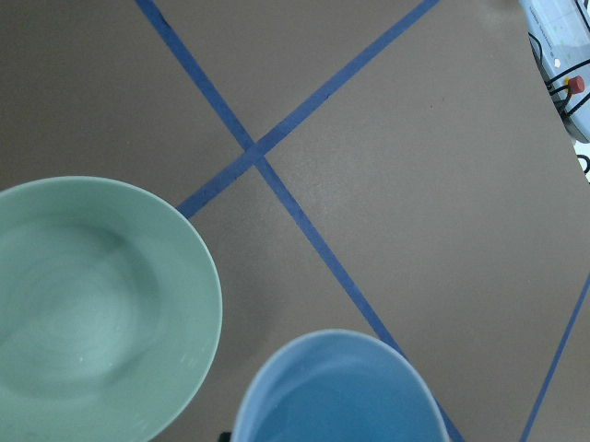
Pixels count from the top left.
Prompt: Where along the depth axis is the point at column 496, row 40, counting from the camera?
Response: ~46.2 centimeters

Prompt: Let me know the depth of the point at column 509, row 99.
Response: ~46.4 centimeters

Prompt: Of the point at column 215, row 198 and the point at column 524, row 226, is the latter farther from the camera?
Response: yes

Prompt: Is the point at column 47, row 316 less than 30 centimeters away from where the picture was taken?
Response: yes

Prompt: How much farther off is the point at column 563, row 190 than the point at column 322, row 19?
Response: ~19.1 centimeters

